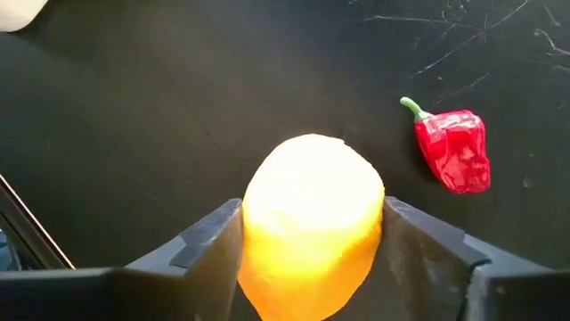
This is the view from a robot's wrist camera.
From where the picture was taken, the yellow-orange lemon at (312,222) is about 9.2 centimeters away.
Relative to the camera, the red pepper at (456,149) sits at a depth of 10.8 centimeters.
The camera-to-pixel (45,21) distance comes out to 15.9 centimeters.
